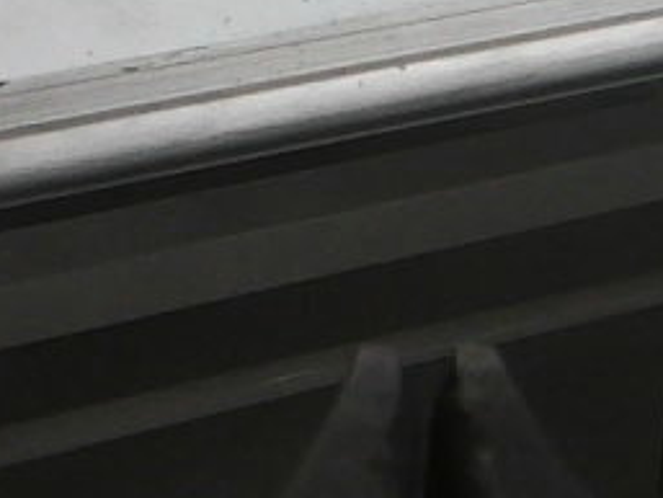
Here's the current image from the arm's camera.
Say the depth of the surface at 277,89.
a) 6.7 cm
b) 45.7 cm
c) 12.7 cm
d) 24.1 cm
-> d
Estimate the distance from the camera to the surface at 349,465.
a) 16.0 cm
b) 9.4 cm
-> b
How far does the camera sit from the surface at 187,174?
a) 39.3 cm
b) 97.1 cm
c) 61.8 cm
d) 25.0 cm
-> d
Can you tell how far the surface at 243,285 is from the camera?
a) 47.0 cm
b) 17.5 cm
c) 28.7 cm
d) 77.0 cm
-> c
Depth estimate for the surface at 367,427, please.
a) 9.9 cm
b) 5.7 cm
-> a
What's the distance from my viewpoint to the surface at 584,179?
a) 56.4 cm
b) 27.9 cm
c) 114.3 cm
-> b
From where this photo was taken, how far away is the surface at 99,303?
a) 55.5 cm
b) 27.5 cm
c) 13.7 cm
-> b
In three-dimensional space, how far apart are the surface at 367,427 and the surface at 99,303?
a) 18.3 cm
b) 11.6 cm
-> a
